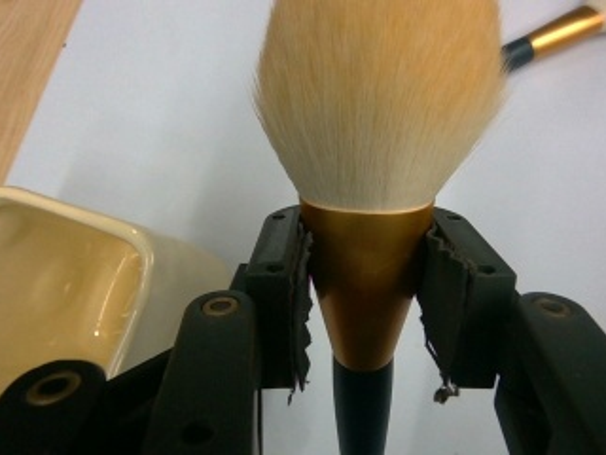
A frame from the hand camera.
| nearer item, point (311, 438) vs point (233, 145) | point (311, 438) |
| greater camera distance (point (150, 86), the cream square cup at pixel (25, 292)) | point (150, 86) |
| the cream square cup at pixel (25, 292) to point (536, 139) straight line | 12 inches |
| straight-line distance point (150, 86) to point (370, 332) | 10 inches |
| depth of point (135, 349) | 6 inches |
